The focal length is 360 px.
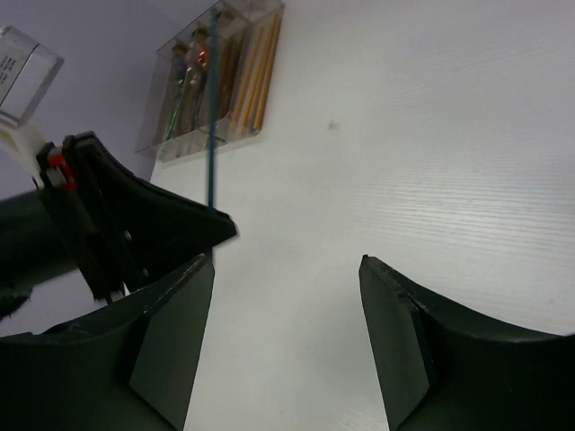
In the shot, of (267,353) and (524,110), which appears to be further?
(267,353)

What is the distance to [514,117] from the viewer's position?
0.276m

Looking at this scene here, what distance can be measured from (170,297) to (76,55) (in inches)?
29.78

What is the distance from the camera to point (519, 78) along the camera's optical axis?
28.0 centimetres

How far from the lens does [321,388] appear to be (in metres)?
0.334

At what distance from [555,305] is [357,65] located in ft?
1.020

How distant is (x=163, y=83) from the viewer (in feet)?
2.601

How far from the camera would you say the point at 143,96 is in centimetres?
76.5

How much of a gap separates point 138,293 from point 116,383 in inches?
1.36

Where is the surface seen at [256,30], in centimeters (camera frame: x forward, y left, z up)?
(59.2, 4.7, 30.8)

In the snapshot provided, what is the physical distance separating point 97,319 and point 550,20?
0.364m

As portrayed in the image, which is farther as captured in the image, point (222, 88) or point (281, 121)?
point (222, 88)

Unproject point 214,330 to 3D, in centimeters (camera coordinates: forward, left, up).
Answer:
(46.9, 9.3, -15.5)

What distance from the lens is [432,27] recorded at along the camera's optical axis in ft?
1.152

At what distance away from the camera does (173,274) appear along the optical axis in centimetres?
11.7

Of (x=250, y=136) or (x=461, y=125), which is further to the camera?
(x=250, y=136)

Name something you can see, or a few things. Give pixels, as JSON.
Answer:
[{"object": "blue utensil", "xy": [213, 118]}]

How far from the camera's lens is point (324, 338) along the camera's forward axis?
0.346 m
